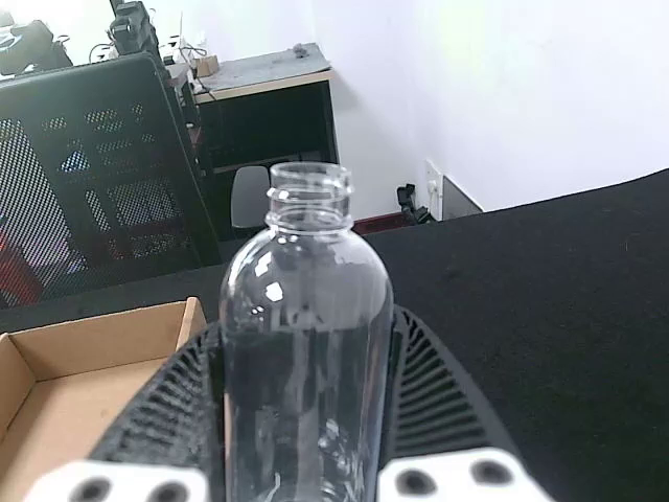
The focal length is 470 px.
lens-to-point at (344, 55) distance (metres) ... 1.606
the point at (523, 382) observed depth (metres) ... 0.304
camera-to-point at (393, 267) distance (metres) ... 0.433
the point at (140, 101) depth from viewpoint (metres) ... 0.575
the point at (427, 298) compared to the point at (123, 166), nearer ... point at (427, 298)
